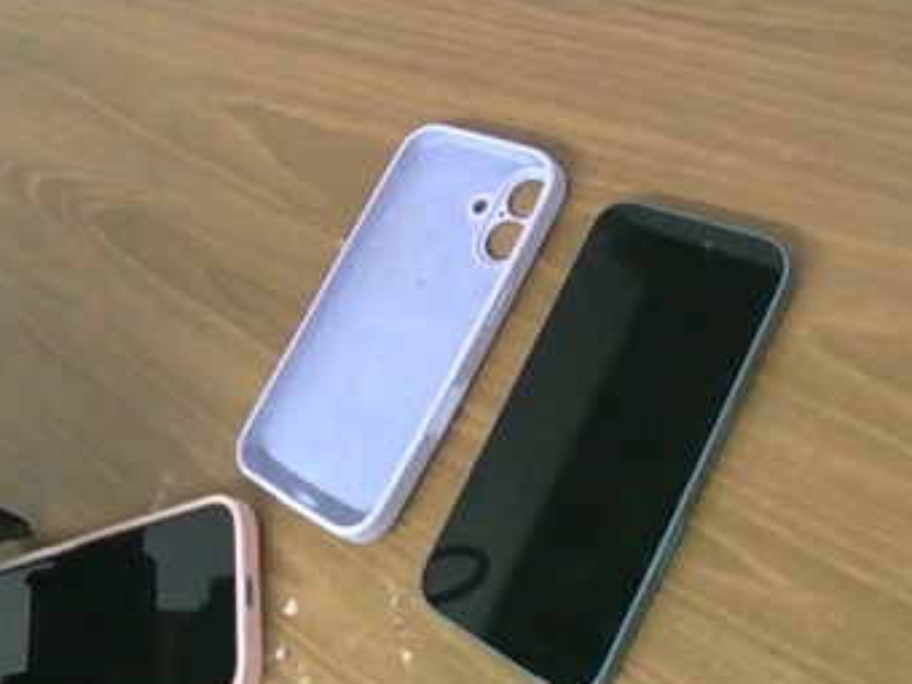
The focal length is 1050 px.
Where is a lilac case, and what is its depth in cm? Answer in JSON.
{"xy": [401, 328], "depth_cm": 38.2}
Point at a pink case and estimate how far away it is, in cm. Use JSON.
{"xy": [114, 634], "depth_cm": 38.6}
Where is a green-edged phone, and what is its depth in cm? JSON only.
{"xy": [610, 438], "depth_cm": 31.8}
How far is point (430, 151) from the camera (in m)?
0.409
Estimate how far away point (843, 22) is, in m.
0.344
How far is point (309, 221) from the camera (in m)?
0.436
